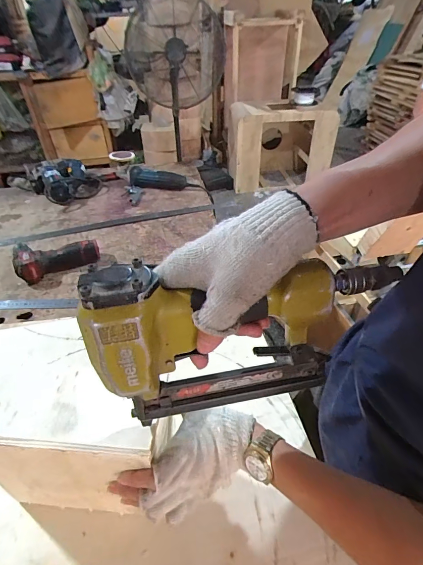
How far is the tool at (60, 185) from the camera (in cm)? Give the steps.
Edge pixels: (31, 186), (99, 177)
Physical size parallel to the image plane ≈ 24.1 cm
Size in pixels = sqrt((99 - 31)^2 + (186 - 177)^2) = 69 px
Focal length ≈ 340 px
Distance from the camera = focal length * physical size / size in pixels = 340 * 24.1 / 69 = 118.8 cm
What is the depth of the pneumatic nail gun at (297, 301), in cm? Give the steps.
Edge pixels: (77, 286), (402, 278)
Physical size parallel to the image plane ≈ 29.7 cm
Size in pixels = sqrt((402 - 77)^2 + (286 - 278)^2) = 325 px
Distance from the camera = focal length * physical size / size in pixels = 340 * 29.7 / 325 = 31.1 cm
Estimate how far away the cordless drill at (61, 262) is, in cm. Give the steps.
Edge pixels: (12, 264), (100, 259)
Physical size parallel to the image plane ≈ 23.0 cm
Size in pixels = sqrt((100 - 12)^2 + (264 - 259)^2) = 88 px
Distance from the camera = focal length * physical size / size in pixels = 340 * 23.0 / 88 = 88.9 cm
